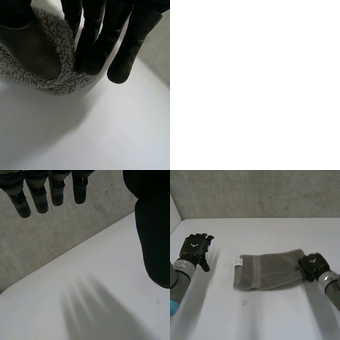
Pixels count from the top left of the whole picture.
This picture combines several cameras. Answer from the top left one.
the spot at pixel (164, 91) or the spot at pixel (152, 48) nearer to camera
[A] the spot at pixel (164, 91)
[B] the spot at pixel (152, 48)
[A] the spot at pixel (164, 91)
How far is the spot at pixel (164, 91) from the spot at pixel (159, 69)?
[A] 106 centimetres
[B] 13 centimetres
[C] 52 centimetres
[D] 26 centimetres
[B] 13 centimetres
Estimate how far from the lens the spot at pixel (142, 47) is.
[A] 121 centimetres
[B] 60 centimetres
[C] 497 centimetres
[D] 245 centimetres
[B] 60 centimetres
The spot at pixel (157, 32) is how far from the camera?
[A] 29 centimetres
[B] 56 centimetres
[B] 56 centimetres
